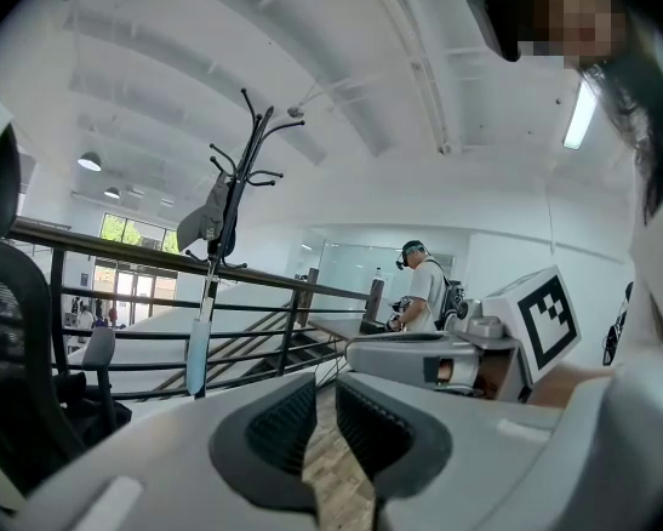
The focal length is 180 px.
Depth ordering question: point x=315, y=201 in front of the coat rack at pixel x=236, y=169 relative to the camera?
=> no
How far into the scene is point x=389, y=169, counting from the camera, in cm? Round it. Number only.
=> 295
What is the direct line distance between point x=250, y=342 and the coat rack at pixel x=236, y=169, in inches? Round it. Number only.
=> 107
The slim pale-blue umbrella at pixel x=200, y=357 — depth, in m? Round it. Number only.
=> 0.49
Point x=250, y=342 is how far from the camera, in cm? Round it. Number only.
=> 261
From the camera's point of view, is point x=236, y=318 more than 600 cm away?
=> no
